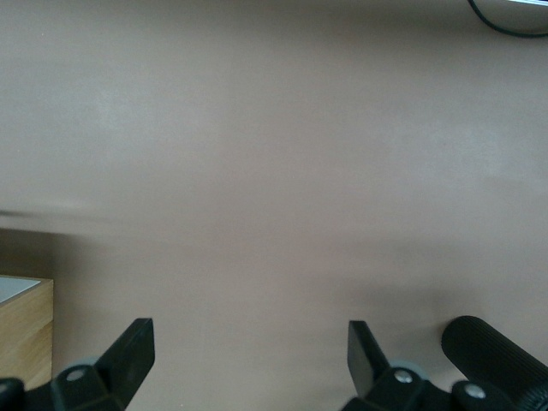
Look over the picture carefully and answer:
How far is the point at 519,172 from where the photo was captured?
57.4cm

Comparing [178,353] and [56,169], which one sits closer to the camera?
[56,169]

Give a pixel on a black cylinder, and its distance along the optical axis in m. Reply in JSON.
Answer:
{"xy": [497, 351], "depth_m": 0.507}

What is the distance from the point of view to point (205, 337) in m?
0.593

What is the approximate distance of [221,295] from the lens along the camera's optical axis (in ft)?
1.913

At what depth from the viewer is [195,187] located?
1.825 feet

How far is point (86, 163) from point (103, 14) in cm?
23.6

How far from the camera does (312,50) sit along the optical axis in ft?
1.753

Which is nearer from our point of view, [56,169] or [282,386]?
[56,169]

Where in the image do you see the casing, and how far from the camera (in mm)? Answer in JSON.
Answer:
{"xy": [20, 333], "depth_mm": 501}

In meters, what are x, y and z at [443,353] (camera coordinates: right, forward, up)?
(0.313, 0.612, -0.273)

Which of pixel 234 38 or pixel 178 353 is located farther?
pixel 178 353

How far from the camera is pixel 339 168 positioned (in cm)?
56.1

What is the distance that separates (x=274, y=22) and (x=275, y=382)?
2.049 ft

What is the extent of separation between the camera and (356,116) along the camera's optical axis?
0.551 m

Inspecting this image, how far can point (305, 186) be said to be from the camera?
0.563m

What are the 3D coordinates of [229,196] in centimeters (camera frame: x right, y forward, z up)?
(-7.9, 56.0, 1.7)

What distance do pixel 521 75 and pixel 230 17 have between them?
0.492 meters

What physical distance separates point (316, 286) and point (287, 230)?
114 mm
